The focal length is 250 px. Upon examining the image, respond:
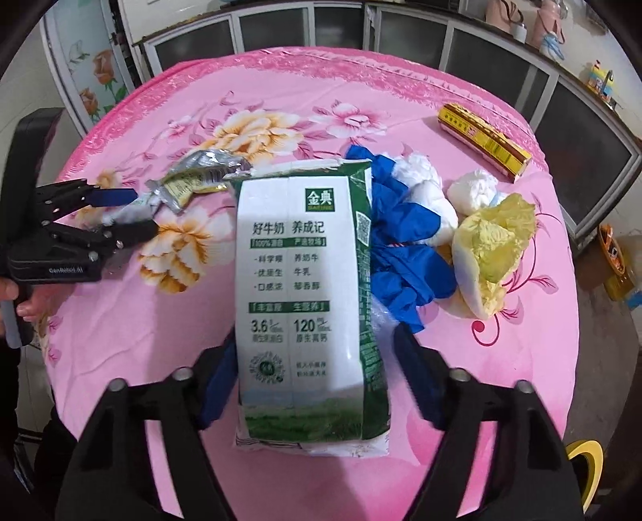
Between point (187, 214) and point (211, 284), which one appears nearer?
point (211, 284)

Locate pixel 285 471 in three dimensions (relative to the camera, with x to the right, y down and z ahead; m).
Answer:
(-0.020, 0.119, 0.100)

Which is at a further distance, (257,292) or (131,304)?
(131,304)

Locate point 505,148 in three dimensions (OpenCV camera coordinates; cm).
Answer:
(19.8, -12.0, 18.9)

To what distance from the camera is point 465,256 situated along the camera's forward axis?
127 millimetres

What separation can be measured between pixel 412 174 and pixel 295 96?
0.238 m

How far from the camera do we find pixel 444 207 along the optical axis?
15.2cm

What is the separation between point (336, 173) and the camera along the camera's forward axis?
11.8 centimetres

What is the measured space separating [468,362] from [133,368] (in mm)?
228

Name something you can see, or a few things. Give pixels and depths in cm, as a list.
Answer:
- blue glove (401, 245): 15.4 cm
- cabbage leaf (490, 249): 11.6 cm
- white-and-green milk carton (305, 297): 9.8 cm

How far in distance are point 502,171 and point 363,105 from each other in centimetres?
19.7

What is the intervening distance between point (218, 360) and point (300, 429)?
45mm

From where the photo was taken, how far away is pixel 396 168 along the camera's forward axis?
6.73 inches

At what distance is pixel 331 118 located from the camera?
0.259m

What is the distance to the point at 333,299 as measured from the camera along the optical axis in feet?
0.319

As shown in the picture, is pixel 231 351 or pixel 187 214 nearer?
pixel 231 351

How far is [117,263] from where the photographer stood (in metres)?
0.161

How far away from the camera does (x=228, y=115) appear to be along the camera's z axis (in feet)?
0.907
